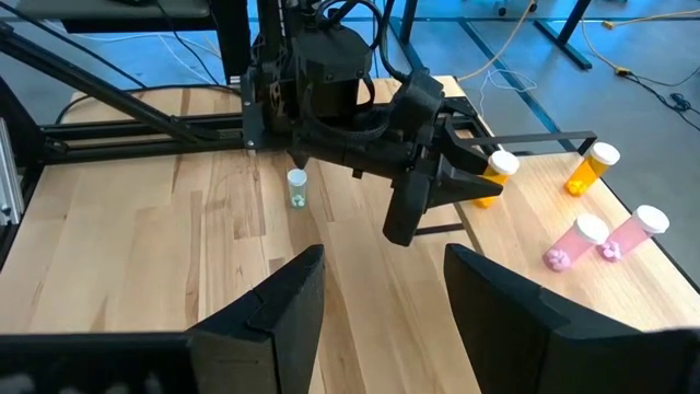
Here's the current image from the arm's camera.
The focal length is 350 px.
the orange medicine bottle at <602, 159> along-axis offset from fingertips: 25.6 centimetres
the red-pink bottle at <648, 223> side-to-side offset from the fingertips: Right by 24.2 centimetres
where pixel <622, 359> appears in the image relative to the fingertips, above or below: Below
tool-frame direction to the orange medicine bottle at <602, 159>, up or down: Down
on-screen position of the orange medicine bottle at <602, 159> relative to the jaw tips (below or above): Above
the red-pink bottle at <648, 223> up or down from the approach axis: Down
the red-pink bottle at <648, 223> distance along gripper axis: 18.1 centimetres
